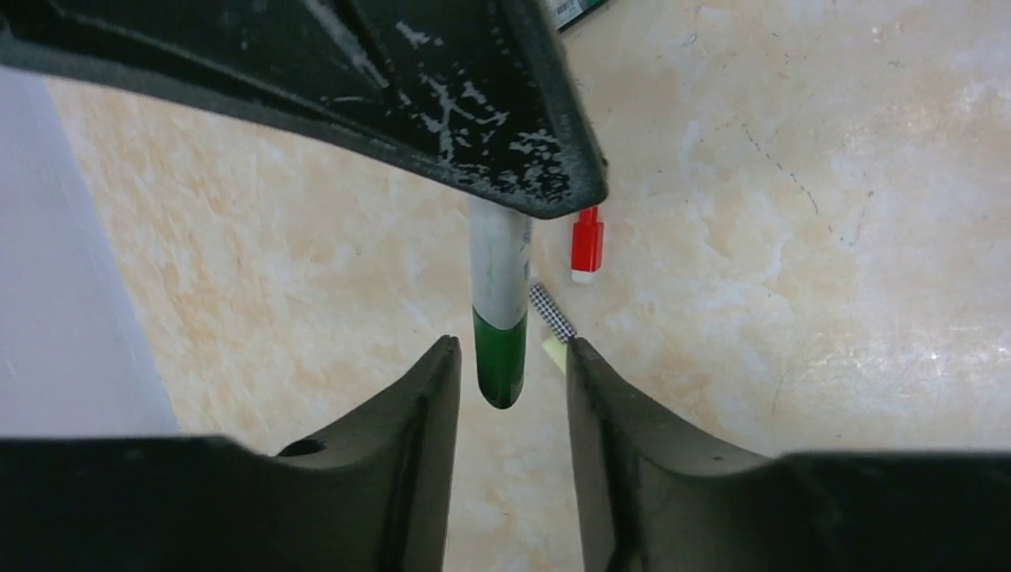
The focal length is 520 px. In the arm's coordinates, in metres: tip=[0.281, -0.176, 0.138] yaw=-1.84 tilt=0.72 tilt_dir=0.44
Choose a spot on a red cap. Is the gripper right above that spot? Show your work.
Red cap: pixel (588, 229)
Where the gripper would land: (641, 249)
Error right in the image ≈ -0.024 m
Error up in the image ≈ 0.010 m
Image right, in the arm's axes = (cos(yaw), sin(yaw)) = (cos(-1.84), sin(-1.84)) = (-0.266, -0.964)
Image up, in the arm's axes = (-sin(yaw), cos(yaw)) = (0.964, -0.266)
Move = error right * image right + error up * image up = -0.024 * (-0.266, -0.964) + 0.010 * (0.964, -0.266) = (0.016, 0.020) m
Goal = tip + move = (0.281, -0.176) + (0.016, 0.020) = (0.297, -0.156) m
Length of the move = sqrt(0.016^2 + 0.020^2) = 0.026 m
Lined up (within 0.02 m)? 0.026 >= 0.02, so no
